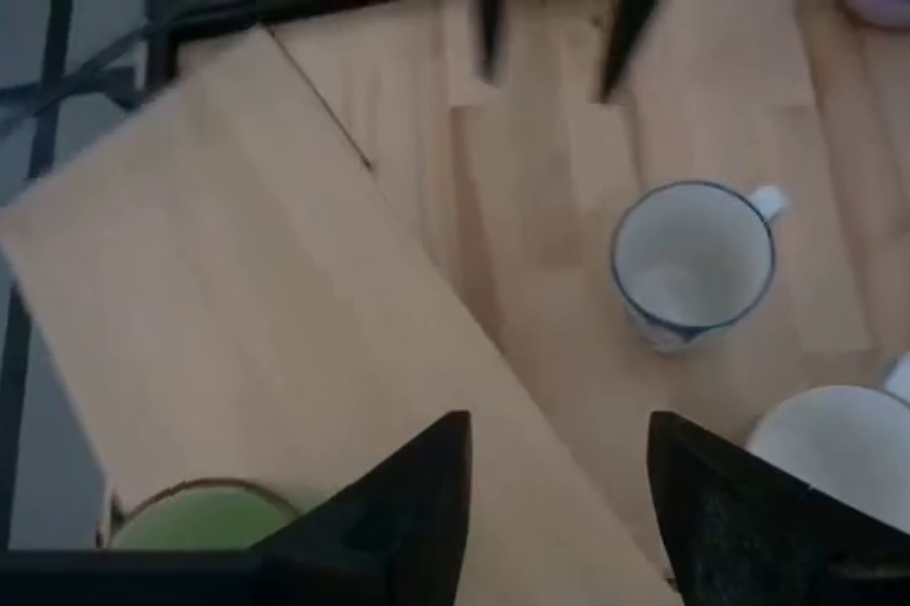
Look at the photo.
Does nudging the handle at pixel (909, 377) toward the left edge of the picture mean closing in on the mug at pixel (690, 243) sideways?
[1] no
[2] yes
[2] yes
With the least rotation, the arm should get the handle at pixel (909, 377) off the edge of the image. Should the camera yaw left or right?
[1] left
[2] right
[1] left
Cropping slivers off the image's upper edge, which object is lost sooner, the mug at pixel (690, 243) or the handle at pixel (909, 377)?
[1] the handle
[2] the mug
[2] the mug
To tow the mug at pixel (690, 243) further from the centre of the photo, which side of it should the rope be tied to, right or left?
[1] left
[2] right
[2] right
